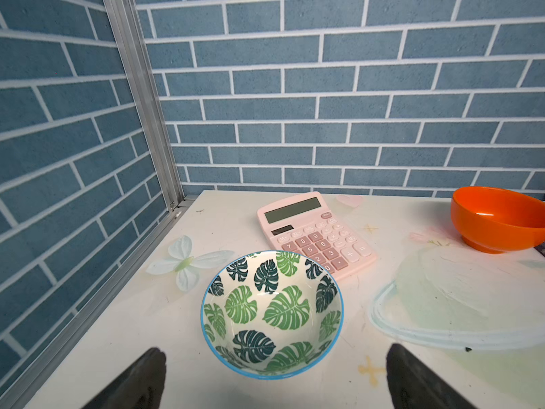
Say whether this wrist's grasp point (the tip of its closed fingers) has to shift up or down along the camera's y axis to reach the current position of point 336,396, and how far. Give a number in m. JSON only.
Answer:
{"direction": "down", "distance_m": 0.090}

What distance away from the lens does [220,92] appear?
439 millimetres

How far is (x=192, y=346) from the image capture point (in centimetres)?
21.7

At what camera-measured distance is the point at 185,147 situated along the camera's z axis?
492 mm

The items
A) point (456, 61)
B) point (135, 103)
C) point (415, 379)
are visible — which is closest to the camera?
point (415, 379)

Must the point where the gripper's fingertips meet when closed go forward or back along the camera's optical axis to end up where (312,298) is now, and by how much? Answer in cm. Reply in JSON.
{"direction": "forward", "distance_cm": 13.8}

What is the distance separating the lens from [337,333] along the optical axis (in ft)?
0.560

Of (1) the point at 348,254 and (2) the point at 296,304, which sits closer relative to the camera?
(2) the point at 296,304

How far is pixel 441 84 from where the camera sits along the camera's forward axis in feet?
1.266

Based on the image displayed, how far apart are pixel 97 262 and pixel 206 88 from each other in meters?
0.328

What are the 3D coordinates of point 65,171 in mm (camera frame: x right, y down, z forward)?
(-266, -40, 301)

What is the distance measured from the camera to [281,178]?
1.620 ft

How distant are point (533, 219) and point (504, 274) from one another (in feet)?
0.324

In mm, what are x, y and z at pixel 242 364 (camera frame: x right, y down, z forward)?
(-25, 124, 183)

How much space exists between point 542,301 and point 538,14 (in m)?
0.368

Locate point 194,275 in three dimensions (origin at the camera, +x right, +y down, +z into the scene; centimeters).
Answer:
(-10.1, 8.7, 29.3)

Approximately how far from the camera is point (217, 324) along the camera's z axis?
0.643ft

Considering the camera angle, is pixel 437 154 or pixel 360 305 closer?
pixel 360 305

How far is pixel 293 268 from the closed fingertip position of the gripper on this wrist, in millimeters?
157

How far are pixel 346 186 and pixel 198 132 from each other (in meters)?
0.321

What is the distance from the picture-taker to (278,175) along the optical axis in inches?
19.36

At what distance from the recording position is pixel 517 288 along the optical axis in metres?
0.261

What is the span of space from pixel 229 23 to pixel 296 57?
12.0 cm

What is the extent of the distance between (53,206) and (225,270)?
9.29 inches

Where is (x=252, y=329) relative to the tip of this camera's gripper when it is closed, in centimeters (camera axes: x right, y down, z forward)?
(-2.1, 6.2, 13.2)

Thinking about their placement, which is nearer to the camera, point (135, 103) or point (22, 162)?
point (22, 162)

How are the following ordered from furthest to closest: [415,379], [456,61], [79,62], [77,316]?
[456,61], [79,62], [77,316], [415,379]
